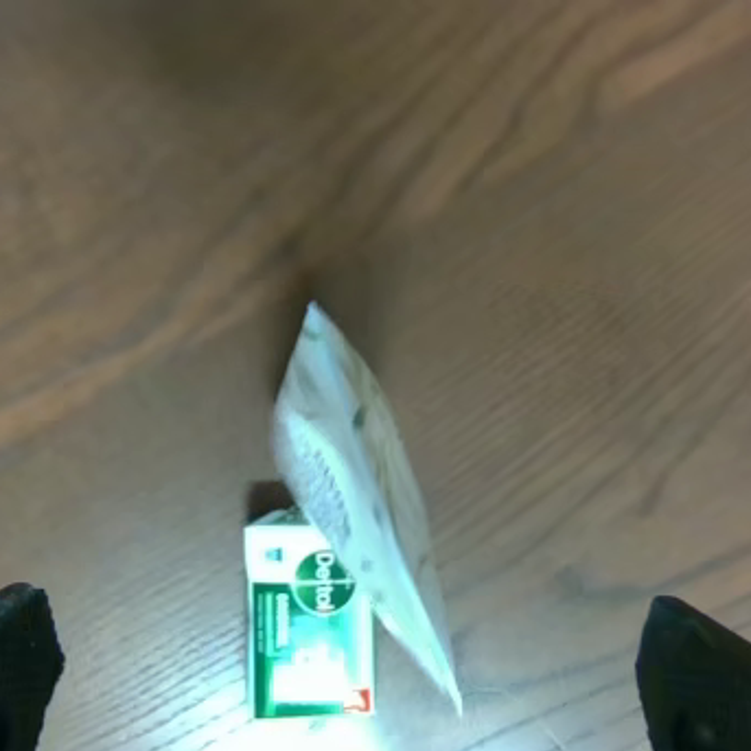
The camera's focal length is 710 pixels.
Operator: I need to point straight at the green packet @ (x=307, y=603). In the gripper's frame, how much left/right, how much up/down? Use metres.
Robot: 0.014 m to the left, 0.140 m down
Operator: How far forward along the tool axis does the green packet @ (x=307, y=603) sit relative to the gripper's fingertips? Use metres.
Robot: 0.170 m
